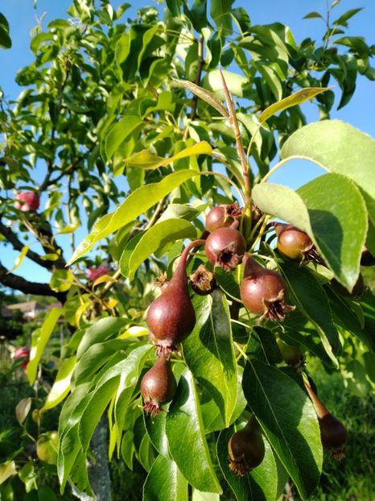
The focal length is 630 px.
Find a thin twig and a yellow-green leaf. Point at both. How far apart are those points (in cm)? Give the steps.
Thin twig: at (238, 139), depth ≈ 28.9 cm
Yellow-green leaf: at (131, 209), depth ≈ 27.9 cm
Offset across the image ≈ 5.9 cm
Depth offset = 28.9 - 27.9 = 1.0 cm
Straight-line distance = sqrt(offset across the image^2 + depth offset^2) = sqrt(5.9^2 + 1.0^2) = 6.0 cm
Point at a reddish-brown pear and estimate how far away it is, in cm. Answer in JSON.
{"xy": [172, 310], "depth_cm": 25.1}
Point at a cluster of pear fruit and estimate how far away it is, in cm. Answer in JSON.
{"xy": [254, 300], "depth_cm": 25.2}
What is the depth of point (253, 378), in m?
0.290
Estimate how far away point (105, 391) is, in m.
0.327
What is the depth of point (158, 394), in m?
0.273
